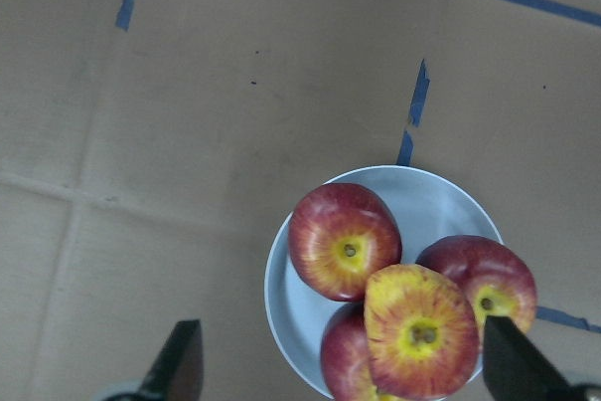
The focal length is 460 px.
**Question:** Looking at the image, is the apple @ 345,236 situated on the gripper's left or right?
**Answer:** Right, that's it.

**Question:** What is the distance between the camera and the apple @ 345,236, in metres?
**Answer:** Around 0.286 m.

